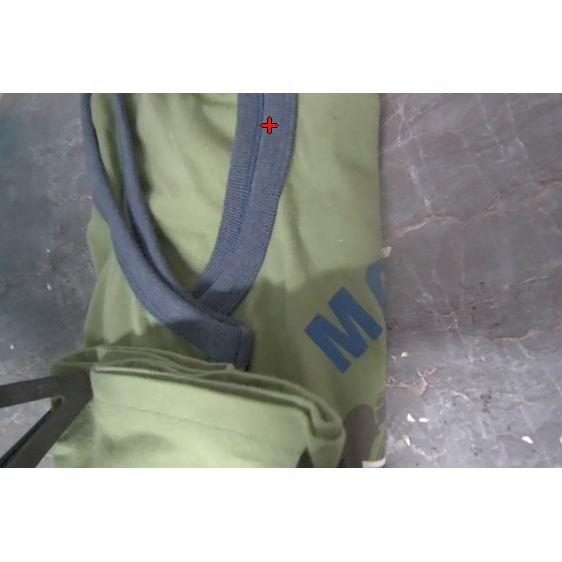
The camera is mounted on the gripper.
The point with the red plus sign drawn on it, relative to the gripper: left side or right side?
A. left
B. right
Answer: A.
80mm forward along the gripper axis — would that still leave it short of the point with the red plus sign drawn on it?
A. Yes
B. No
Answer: A.
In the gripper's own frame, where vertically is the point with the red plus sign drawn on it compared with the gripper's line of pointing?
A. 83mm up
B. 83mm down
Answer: A.
